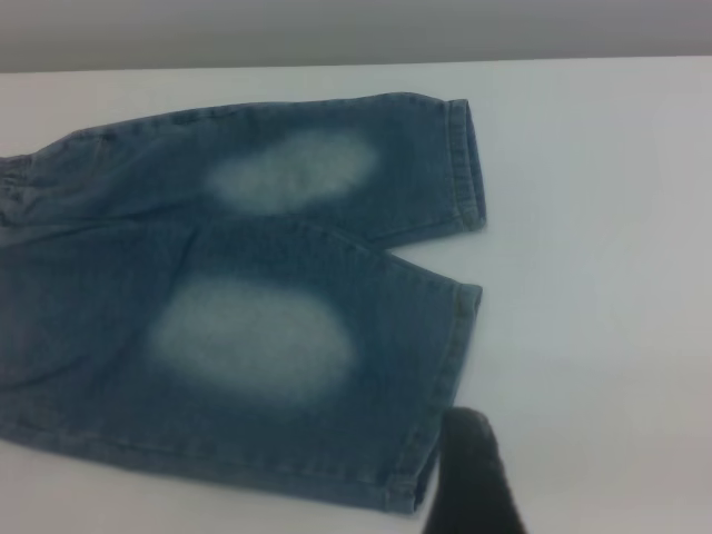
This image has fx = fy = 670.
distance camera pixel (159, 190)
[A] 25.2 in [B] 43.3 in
[A] 25.2 in
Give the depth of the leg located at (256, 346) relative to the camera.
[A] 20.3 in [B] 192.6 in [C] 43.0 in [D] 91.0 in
[A] 20.3 in
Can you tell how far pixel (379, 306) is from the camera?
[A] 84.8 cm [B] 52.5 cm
[B] 52.5 cm
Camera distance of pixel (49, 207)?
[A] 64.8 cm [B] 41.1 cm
[A] 64.8 cm
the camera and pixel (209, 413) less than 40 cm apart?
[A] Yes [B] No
[B] No
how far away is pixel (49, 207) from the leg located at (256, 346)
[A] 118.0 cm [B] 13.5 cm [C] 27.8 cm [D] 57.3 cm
[C] 27.8 cm
